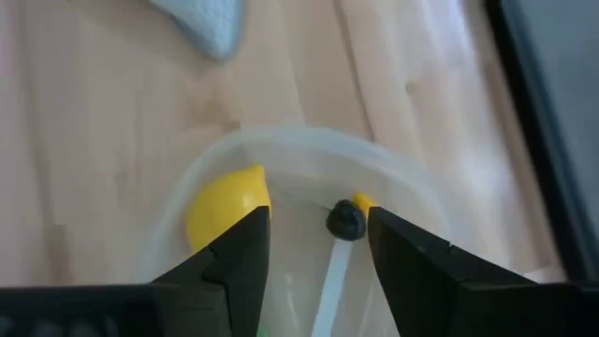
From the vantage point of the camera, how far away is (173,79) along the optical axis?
200 millimetres

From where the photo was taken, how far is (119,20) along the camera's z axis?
199 millimetres

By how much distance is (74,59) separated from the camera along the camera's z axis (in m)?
0.189

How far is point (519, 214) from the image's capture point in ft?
0.791

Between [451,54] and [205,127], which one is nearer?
[205,127]

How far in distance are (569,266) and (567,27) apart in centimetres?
20.7

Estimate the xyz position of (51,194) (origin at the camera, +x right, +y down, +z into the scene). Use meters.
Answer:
(-0.142, 0.015, 0.174)

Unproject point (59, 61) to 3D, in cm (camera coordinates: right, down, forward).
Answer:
(-14.7, -6.6, 18.7)

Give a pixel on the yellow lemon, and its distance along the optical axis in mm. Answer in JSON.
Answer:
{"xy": [227, 203], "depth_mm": 153}

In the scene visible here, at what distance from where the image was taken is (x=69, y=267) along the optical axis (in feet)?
0.560

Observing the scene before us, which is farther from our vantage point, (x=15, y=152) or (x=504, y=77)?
(x=504, y=77)

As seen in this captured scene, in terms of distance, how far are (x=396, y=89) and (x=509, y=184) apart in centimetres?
12.0

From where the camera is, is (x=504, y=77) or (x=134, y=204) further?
(x=504, y=77)

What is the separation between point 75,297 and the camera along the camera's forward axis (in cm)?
3.5

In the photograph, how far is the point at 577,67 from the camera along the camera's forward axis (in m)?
0.263

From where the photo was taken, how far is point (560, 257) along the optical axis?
243 millimetres

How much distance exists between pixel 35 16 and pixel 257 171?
6.73 inches

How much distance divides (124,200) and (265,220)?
0.130 metres
